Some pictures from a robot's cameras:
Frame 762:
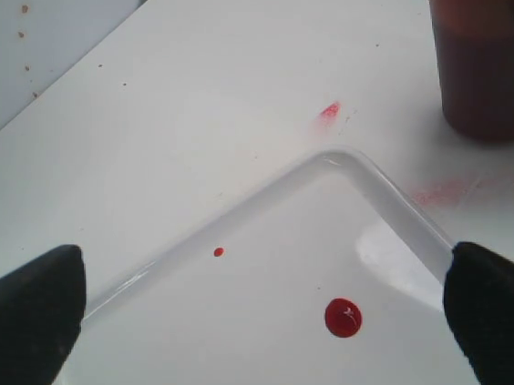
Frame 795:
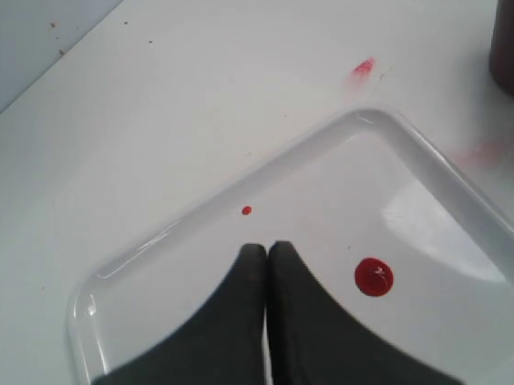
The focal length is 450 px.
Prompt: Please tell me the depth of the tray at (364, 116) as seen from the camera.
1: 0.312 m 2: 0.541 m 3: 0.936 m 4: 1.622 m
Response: 1

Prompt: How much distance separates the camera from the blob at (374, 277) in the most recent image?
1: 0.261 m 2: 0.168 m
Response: 1

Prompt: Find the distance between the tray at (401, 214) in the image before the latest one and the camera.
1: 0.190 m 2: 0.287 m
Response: 2

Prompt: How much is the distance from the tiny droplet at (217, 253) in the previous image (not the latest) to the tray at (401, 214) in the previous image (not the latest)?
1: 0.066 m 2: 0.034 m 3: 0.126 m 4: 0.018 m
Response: 3

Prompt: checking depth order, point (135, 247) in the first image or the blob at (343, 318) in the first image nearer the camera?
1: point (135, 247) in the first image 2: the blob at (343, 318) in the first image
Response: 2

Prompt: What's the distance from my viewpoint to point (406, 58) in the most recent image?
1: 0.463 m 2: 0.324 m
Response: 2

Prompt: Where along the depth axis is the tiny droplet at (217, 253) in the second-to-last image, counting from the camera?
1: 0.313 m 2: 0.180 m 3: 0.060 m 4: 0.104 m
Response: 1

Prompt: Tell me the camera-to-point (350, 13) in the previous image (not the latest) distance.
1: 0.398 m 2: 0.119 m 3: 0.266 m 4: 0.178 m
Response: 1

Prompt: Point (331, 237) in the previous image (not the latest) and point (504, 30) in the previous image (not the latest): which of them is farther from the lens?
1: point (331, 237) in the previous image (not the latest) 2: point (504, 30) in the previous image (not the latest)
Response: 1

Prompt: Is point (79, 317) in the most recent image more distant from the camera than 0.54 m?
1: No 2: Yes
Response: 1

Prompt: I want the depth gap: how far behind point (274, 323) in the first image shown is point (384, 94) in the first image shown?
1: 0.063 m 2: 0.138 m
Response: 1

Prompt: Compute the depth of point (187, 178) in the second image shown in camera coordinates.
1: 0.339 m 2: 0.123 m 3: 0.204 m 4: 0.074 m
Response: 1

